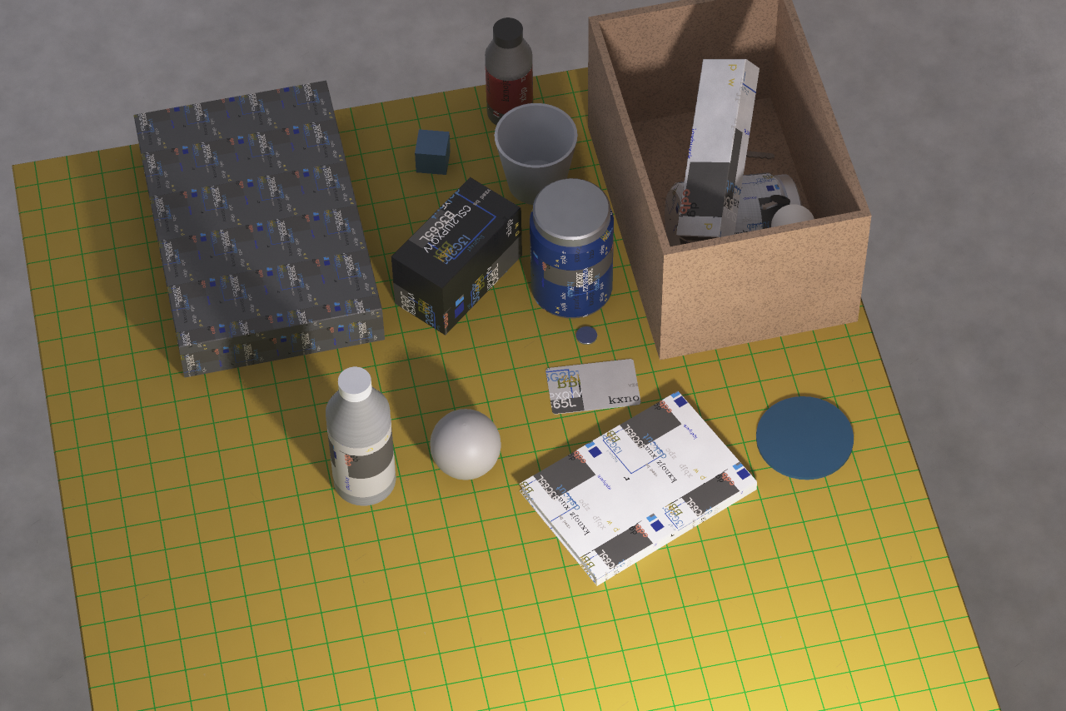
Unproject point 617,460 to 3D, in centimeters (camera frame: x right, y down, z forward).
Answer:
(8.0, 10.0, 289.9)

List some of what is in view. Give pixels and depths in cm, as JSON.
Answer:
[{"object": "block", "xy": [432, 151], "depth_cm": 309.4}, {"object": "box", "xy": [258, 229], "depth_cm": 301.3}]

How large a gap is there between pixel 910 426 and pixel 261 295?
3.580 ft

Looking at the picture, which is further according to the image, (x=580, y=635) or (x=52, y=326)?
(x=52, y=326)

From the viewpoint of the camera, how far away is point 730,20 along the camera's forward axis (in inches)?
120.14

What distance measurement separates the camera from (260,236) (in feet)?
9.870

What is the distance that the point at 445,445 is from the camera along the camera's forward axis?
2861 mm

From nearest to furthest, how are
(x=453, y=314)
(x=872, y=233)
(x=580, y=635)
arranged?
1. (x=580, y=635)
2. (x=453, y=314)
3. (x=872, y=233)

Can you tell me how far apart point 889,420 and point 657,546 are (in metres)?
0.266

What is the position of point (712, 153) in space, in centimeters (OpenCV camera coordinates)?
(17.1, -19.2, 292.0)

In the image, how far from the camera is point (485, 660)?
2793mm

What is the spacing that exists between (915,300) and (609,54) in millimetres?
949

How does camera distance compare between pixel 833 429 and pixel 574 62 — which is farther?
pixel 574 62

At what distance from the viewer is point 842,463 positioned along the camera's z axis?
2.907 m

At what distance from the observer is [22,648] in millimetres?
3603

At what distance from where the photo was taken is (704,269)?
2.876m

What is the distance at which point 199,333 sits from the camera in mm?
2942

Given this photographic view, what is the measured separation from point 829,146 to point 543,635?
0.551 meters
